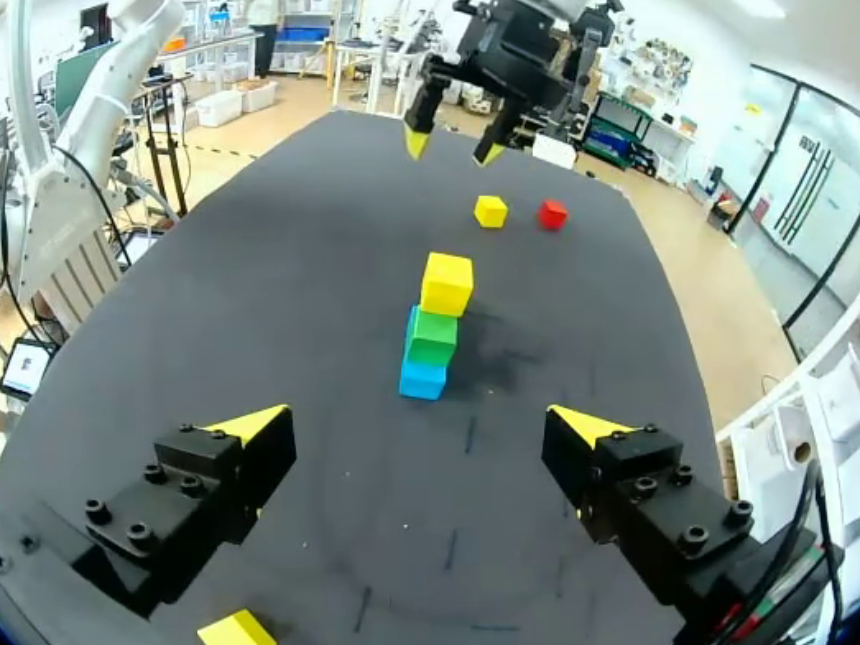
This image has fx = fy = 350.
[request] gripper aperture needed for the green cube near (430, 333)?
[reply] Roughly 3.2 centimeters.
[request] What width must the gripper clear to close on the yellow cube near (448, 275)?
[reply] Roughly 3.2 centimeters.
